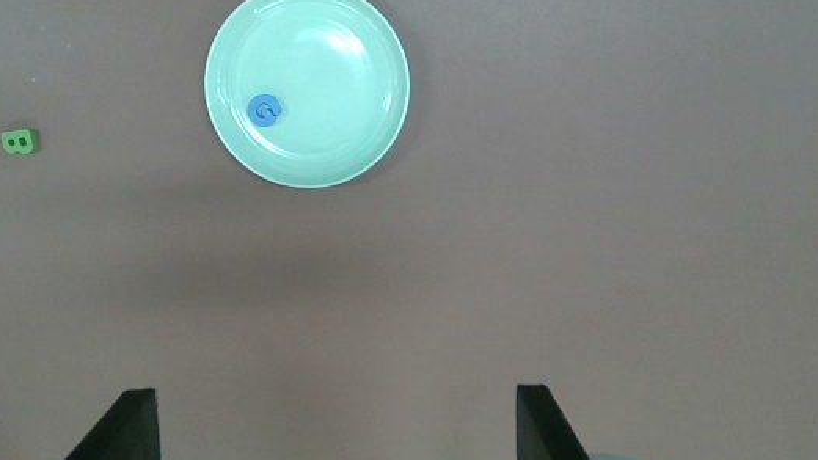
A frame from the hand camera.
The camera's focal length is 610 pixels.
The green plate at (x=305, y=82) is roughly 20 cm across.
The range from the camera to the green plate at (x=305, y=82) is 61 cm.
